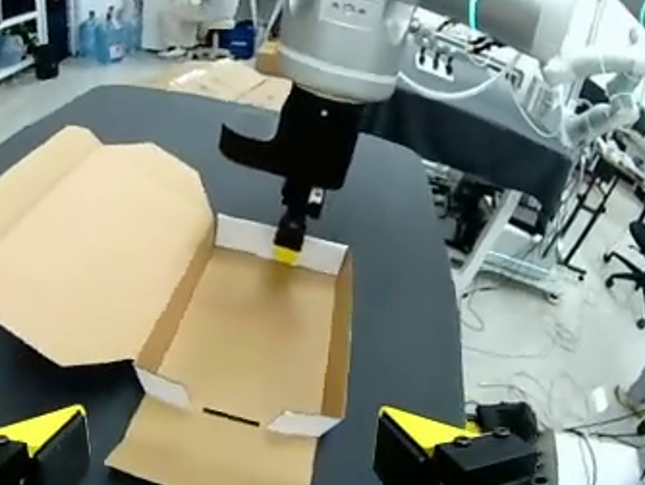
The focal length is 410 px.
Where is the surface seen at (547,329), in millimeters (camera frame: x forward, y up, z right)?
(1766, -392, 1133)

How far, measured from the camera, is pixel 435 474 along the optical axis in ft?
0.257

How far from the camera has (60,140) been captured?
304 mm

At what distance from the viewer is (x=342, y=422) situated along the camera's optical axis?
1.002 ft

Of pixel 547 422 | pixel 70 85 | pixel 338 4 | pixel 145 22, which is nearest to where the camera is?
pixel 338 4

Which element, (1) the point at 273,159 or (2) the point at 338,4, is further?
(1) the point at 273,159

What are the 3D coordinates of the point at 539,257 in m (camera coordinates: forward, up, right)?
(1.740, -0.054, 1.040)

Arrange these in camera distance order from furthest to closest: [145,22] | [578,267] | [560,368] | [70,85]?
[145,22] → [70,85] → [578,267] → [560,368]

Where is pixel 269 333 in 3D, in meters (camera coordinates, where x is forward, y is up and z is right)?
(0.353, -0.080, -0.046)

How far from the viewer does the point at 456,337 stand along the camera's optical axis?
1.358ft

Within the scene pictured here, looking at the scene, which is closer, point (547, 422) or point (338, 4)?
point (338, 4)

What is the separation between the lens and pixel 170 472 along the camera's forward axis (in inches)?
8.78

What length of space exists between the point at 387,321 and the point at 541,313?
5.922 feet

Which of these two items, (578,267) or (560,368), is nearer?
(560,368)

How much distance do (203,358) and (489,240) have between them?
4.945ft

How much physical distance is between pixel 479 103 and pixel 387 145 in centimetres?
79.5

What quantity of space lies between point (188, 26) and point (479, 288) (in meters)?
3.491

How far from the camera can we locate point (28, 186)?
25.8 cm

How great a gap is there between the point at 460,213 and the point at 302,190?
5.668 ft

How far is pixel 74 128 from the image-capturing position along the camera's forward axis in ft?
1.057

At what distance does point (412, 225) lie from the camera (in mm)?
557

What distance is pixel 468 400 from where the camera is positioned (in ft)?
4.381

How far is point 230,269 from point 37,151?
21.9cm
